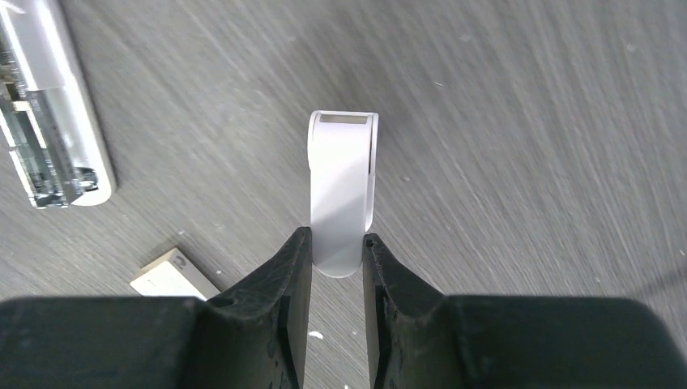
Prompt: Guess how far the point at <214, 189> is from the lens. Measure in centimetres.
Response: roughly 19.8 centimetres

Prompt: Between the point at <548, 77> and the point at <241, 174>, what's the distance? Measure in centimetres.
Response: roughly 17.2 centimetres

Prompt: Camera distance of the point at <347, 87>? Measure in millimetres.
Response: roughly 178 millimetres

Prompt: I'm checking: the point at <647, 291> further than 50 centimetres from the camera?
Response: no

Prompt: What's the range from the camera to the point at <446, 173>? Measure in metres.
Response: roughly 0.202 metres

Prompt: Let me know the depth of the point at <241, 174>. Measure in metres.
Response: roughly 0.195 metres

